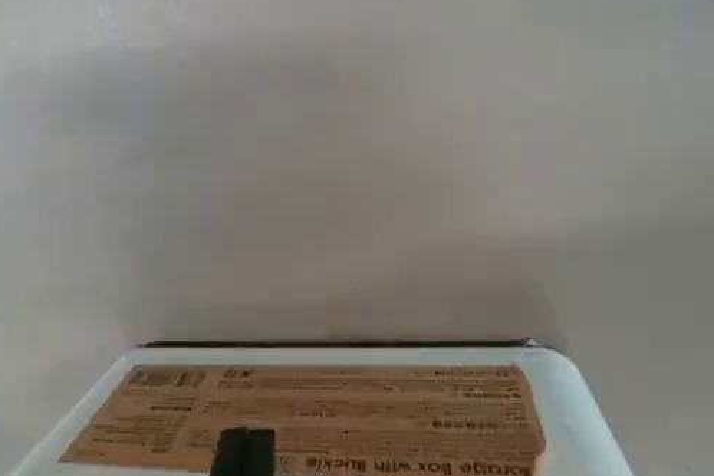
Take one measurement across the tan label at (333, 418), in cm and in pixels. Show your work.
Physical span ≈ 15.3 cm
Edge pixels: (100, 407), (541, 428)
Span in pixels = √((541 − 100)² + (428 − 407)²) = 441 px
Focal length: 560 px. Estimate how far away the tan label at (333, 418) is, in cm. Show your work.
Distance from the camera = focal length × physical span / span in pixels = 560 × 15.3 / 441 = 19.4 cm
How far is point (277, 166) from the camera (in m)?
0.213
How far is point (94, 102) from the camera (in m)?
0.218
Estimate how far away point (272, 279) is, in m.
0.233
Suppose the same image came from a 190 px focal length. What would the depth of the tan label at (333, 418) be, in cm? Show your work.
Distance from the camera = focal length × physical span / span in pixels = 190 × 15.3 / 441 = 6.6 cm
